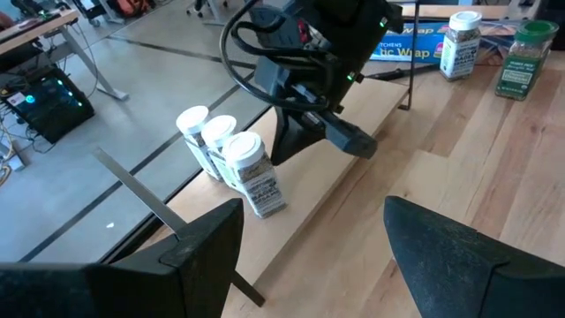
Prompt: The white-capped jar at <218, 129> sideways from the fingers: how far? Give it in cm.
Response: Maybe 8.9 cm to the left.

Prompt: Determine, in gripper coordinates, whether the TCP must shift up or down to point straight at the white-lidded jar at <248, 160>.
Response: It's down.

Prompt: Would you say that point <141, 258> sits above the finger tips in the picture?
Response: No.

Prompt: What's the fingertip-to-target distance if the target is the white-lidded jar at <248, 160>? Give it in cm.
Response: Approximately 19.2 cm.

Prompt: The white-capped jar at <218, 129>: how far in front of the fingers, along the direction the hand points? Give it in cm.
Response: About 23.3 cm, forward only.

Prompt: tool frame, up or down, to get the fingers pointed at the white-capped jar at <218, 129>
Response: The gripper should go down.

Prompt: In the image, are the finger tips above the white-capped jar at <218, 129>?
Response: No.

